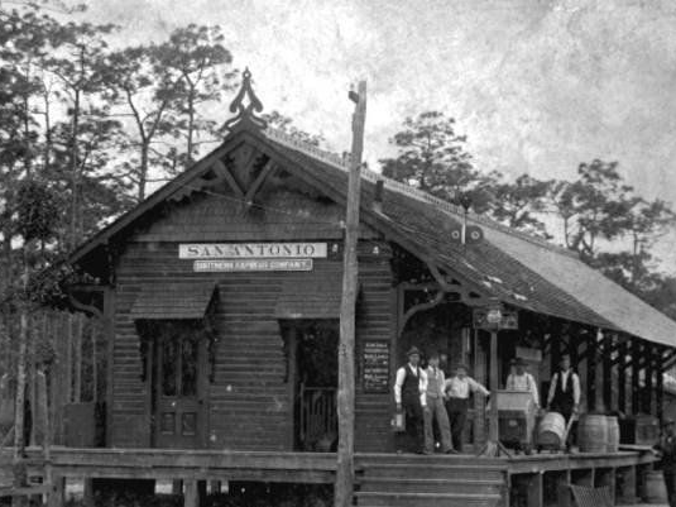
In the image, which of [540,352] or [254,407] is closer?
[254,407]

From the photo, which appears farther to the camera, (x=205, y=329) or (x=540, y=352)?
(x=540, y=352)

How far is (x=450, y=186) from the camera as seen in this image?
56.9 m

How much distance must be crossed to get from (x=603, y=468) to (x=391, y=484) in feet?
25.1

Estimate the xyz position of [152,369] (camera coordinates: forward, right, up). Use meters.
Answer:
(23.41, -3.24, -2.03)

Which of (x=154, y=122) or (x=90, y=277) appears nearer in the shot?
(x=90, y=277)

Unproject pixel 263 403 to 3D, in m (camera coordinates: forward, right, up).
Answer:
(22.86, -1.27, -2.56)

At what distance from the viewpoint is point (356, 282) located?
20921mm

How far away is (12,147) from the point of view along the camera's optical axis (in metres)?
40.6

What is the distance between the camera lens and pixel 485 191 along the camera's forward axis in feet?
202

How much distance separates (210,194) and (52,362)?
4.12 m

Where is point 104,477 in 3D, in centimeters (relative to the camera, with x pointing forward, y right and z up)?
(2110, -367, -351)

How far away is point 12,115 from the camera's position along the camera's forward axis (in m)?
40.5

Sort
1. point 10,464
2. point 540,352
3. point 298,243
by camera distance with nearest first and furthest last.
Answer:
point 10,464 → point 298,243 → point 540,352

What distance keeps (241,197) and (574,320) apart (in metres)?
6.96

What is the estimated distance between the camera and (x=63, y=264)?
76.0 feet

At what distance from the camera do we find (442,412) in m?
20.2

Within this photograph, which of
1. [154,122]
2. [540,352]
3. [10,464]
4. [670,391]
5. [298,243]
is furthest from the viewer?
[670,391]

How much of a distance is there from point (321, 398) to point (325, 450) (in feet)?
3.66

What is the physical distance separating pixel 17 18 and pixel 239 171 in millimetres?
12700

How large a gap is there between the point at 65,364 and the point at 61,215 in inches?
984

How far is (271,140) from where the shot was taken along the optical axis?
2244 cm

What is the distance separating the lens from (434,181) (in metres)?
57.0
